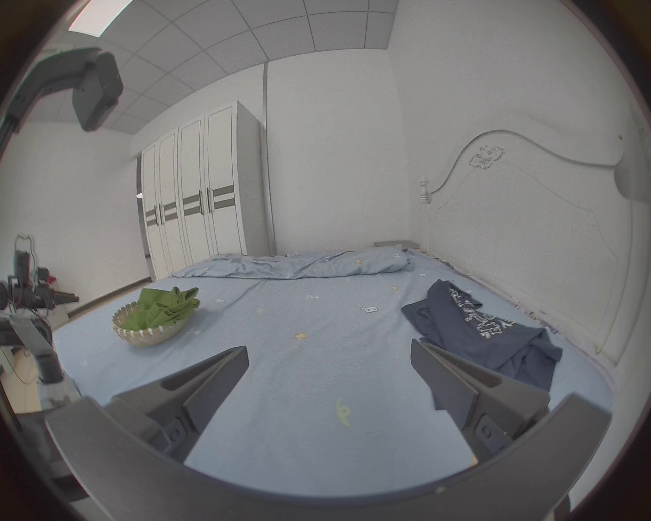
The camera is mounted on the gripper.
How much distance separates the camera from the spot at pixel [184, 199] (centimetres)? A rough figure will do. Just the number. 148
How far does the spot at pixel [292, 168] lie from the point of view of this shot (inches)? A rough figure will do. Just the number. 70
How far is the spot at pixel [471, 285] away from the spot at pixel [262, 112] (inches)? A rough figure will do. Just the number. 98
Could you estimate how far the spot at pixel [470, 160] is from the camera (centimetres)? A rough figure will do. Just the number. 61
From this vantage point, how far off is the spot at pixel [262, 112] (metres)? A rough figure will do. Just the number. 1.61
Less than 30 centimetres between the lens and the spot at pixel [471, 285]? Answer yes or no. No.
